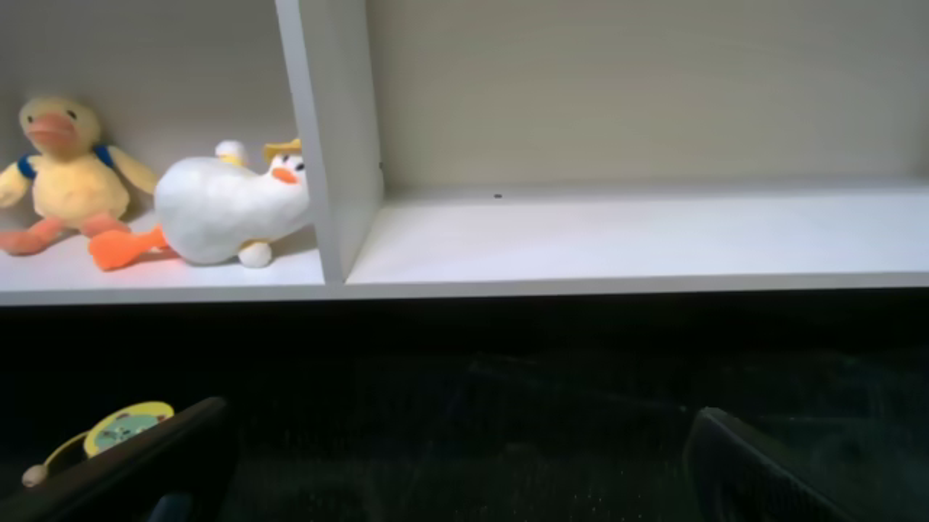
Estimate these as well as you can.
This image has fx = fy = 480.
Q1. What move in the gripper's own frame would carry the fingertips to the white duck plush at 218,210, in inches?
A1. The gripper should go 6.9 in left, 1.9 in down and 9.2 in forward.

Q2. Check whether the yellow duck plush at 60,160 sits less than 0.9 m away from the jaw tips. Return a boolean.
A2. true

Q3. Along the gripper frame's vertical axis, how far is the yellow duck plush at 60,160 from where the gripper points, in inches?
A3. Move 1.2 in down.

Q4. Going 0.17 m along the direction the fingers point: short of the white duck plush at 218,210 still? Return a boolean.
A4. true

